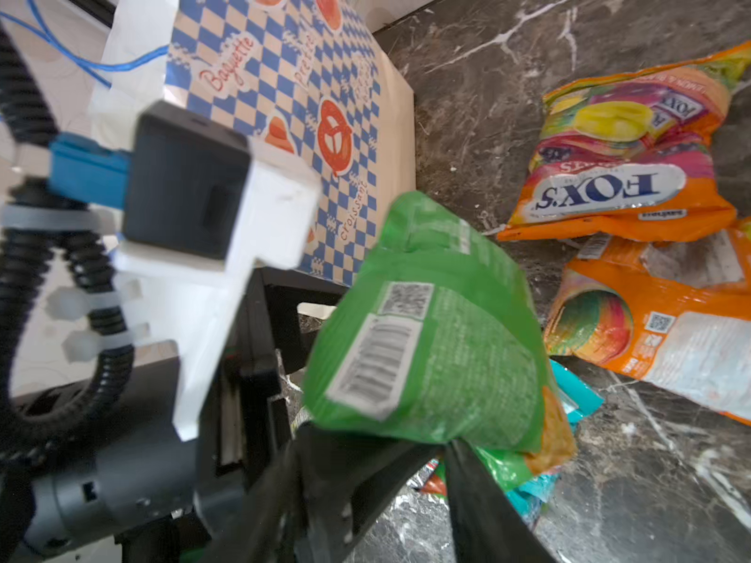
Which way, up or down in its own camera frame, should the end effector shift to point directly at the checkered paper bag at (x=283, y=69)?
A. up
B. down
A
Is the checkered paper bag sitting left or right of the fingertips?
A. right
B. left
B
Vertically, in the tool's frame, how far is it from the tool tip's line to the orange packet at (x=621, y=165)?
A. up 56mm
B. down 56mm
A
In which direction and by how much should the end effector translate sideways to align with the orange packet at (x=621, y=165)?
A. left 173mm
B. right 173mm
B
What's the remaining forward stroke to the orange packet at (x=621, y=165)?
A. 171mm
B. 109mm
A
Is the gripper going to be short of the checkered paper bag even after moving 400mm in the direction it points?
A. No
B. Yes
A
